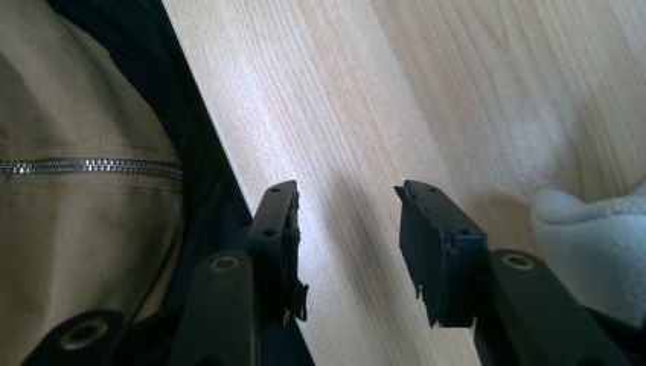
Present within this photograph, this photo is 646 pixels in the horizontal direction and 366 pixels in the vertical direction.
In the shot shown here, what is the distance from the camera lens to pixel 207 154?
0.22m

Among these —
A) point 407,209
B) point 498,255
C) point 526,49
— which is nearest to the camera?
point 498,255

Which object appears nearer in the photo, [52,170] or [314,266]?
[314,266]

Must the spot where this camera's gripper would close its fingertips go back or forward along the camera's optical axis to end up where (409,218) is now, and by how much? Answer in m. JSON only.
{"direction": "back", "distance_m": 0.020}

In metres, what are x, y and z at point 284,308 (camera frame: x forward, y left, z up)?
(0.075, 0.009, -0.029)

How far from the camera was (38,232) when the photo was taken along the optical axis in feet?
0.54

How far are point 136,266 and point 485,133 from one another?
0.20m

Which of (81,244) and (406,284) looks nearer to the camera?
(406,284)

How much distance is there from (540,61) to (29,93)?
0.24 metres

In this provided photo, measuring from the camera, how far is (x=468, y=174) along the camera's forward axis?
129 mm

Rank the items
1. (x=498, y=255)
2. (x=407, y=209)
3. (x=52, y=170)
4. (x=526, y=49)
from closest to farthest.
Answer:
(x=498, y=255) → (x=407, y=209) → (x=526, y=49) → (x=52, y=170)

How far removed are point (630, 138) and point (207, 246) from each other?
0.22 m

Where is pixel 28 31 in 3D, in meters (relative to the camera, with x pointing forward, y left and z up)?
(0.175, 0.156, 0.080)

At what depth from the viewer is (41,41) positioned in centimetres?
17.6

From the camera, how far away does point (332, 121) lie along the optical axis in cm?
13.8

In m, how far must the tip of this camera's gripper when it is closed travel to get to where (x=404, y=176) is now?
0.03

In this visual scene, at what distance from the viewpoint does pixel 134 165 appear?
0.617 feet

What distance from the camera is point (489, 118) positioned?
12.8 cm

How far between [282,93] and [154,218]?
0.12 metres

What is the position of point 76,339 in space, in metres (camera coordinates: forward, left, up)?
(0.053, 0.039, -0.025)

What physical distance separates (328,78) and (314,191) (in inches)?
1.86

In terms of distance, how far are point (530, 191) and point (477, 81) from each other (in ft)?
0.15

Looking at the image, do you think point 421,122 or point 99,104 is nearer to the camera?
point 421,122

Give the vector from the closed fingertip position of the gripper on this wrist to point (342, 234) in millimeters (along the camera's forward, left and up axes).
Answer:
(25, 1, -15)

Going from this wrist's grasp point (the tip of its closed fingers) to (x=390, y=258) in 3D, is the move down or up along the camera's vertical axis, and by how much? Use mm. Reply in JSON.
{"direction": "down", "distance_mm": 24}

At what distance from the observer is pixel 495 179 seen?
128mm

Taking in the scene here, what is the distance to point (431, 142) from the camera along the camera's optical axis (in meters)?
0.13
